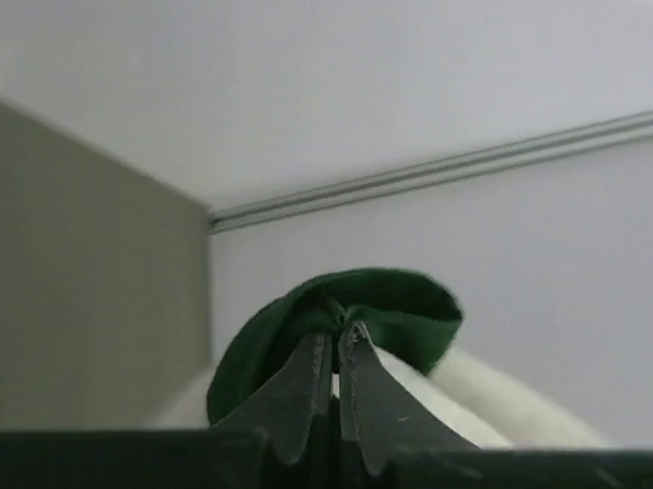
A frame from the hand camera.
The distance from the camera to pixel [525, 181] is 0.823m.
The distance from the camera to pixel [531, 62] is 0.634m.
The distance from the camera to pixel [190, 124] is 0.706m.
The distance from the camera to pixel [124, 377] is 0.712m.
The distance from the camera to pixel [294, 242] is 0.944m.
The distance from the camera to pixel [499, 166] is 0.834m.
